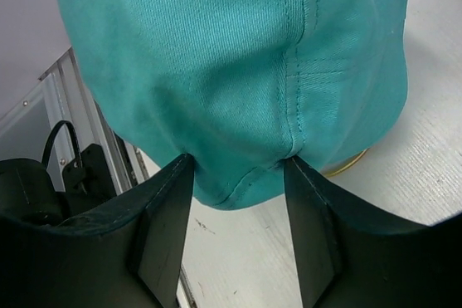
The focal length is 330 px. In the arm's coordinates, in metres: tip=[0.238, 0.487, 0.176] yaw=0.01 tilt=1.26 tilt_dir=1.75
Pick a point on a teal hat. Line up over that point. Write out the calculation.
Teal hat: at (237, 41)
Spot straight below the gripper: (232, 156)
Error right in the image ~ 0.025 m
Error up in the image ~ 0.028 m
Image right, in the arm's axes = (cos(yaw), sin(yaw)) = (cos(0.01), sin(0.01)) = (1.000, 0.010)
Image up, in the arm's axes = (-sin(yaw), cos(yaw)) = (-0.010, 1.000)
Move = error right * image right + error up * image up = 0.025 * (1.000, 0.010) + 0.028 * (-0.010, 1.000) = (0.025, 0.028) m
New position = tip + move = (0.238, 0.487) + (0.025, 0.028) = (0.263, 0.515) m
Distance to move = sqrt(0.025**2 + 0.028**2) = 0.038 m
Lined up to begin with (within 0.02 m)? 0.038 >= 0.02, so no
